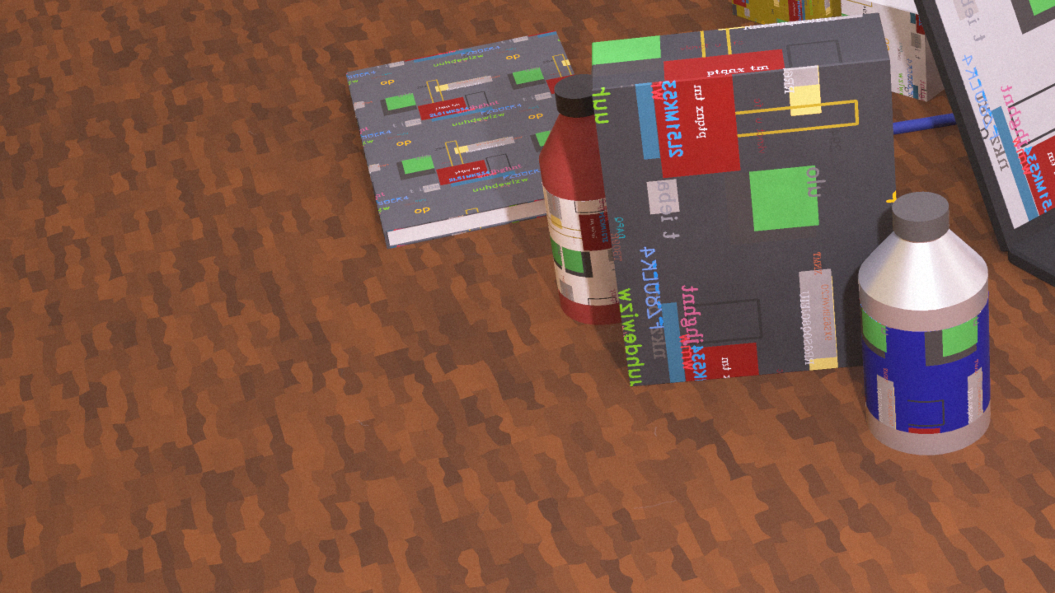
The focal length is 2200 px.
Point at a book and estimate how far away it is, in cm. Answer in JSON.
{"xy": [459, 136], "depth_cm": 157.2}
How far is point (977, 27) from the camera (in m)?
1.356
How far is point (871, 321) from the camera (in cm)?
120.2
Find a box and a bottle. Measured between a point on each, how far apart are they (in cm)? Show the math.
Box: at (744, 193), depth ~ 124.2 cm
Bottle: at (925, 333), depth ~ 118.4 cm
Gap in the image plane ~ 12.0 cm
Depth gap = 124.2 - 118.4 = 5.8 cm
Total distance = sqrt(gap in the image plane**2 + depth gap**2) = sqrt(12.0**2 + 5.8**2) = 13.3 cm
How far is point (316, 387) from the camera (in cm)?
136.3
